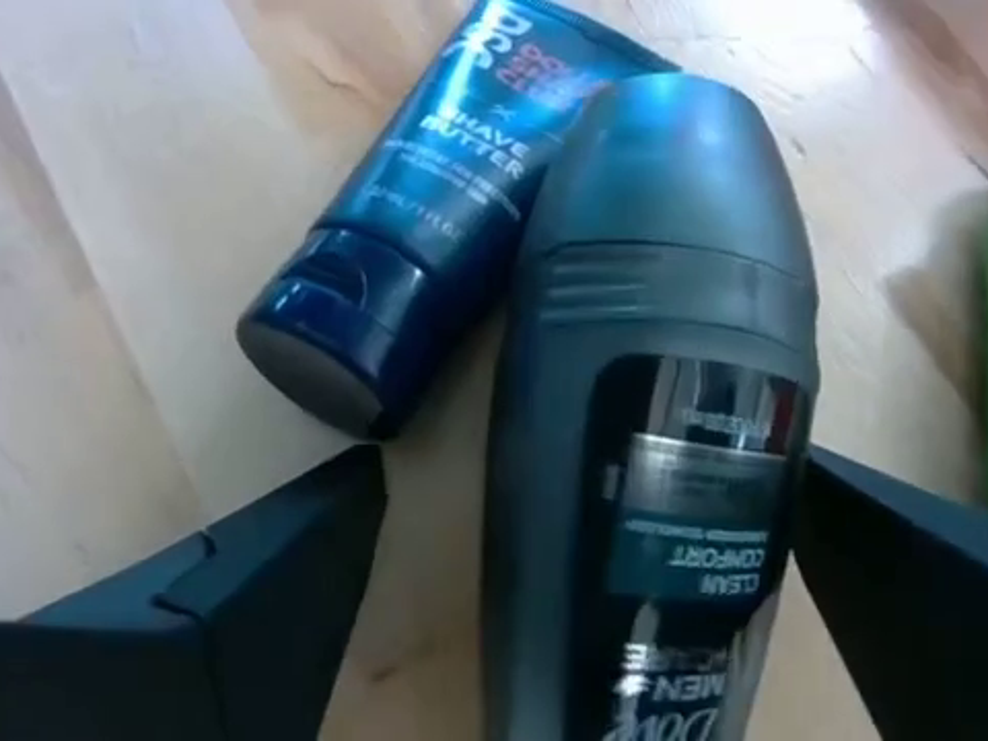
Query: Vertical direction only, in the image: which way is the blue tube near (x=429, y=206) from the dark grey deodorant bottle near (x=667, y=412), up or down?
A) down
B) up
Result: B
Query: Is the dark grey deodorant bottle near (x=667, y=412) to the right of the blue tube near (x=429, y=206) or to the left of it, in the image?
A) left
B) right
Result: B
